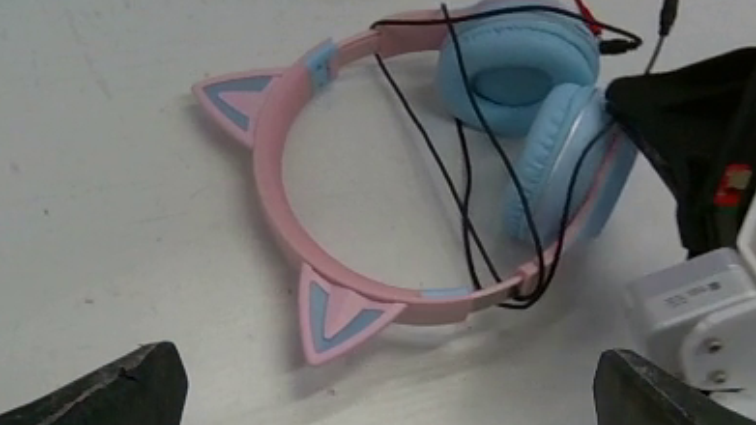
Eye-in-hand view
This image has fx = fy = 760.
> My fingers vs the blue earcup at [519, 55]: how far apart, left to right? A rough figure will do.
right 6 centimetres
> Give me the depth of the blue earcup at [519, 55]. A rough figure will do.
40 centimetres
